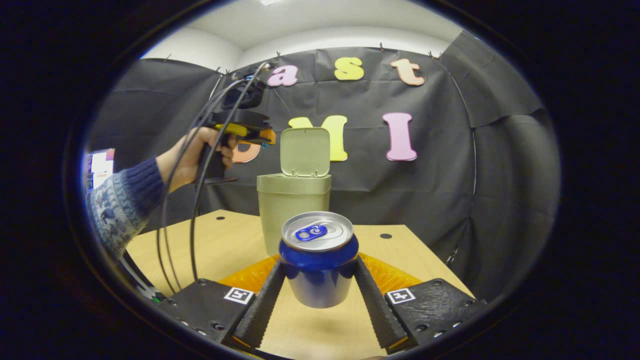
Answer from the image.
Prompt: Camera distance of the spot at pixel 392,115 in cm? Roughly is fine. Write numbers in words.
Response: Seventy-two centimetres

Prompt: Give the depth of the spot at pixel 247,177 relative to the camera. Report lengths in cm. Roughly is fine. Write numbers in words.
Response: Ninety centimetres

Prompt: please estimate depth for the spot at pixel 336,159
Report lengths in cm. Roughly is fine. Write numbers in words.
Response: Eighty-five centimetres

